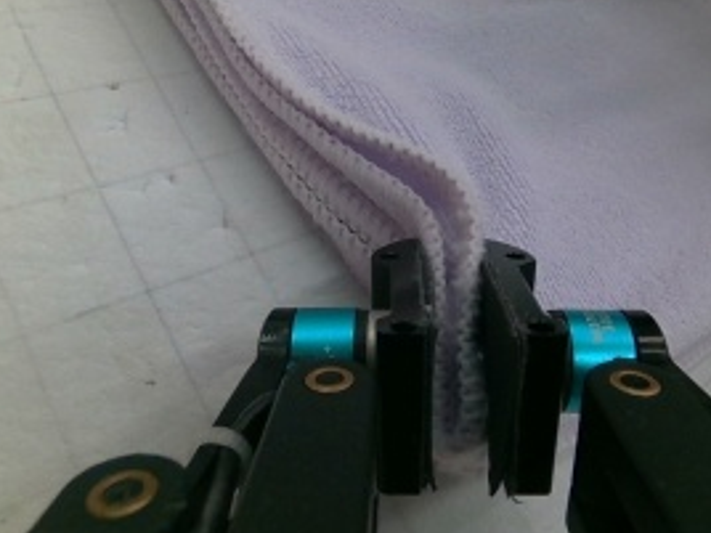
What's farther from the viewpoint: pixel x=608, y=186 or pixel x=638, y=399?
Pixel x=608, y=186 is the farther one.

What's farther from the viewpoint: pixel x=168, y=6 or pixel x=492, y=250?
Pixel x=168, y=6 is the farther one.

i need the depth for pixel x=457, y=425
Its depth is about 0.088 meters.

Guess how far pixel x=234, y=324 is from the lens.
0.107 meters.

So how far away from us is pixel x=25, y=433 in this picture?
The camera is 0.089 meters from pixel x=25, y=433.

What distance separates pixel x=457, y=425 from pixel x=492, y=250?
Estimated: 0.029 meters.

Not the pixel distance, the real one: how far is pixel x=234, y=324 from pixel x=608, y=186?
Close to 0.109 meters.

